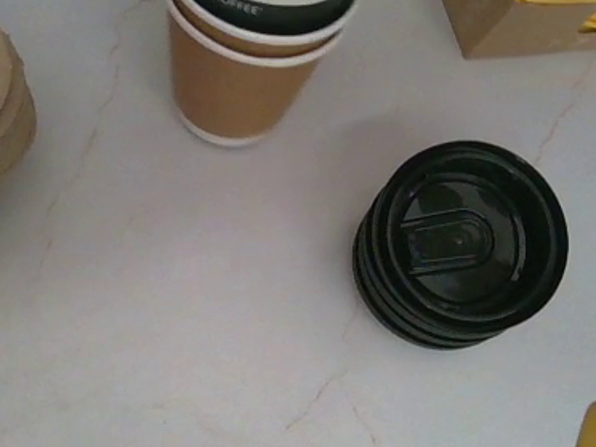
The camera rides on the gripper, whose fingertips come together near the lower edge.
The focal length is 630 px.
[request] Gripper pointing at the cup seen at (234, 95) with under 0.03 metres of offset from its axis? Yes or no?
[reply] Yes
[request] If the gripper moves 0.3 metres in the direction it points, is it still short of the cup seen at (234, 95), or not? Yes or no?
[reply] No
